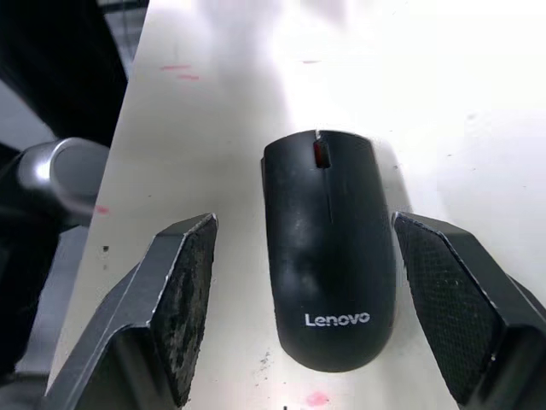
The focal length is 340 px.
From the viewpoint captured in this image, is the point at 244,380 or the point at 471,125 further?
the point at 471,125

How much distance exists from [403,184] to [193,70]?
0.165 meters

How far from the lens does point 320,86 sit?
0.744 feet

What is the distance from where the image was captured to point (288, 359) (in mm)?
154

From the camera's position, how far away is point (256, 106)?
222 millimetres

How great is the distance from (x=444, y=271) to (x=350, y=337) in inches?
2.96

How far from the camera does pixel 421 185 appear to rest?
18.8 centimetres

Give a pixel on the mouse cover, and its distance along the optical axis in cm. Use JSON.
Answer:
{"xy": [328, 256], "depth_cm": 14.2}

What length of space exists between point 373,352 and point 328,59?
19.2 cm

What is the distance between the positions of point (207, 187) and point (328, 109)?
0.092m

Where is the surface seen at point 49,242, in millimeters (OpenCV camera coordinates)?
(-217, 40, 323)

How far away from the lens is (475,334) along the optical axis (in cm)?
6.3

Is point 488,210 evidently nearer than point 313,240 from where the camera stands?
No

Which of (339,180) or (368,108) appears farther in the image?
(368,108)

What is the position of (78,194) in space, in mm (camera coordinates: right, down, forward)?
(-203, -7, 351)

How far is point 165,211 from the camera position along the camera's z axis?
19.1cm

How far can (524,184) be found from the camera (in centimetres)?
18.4

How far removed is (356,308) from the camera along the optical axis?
13.7 cm
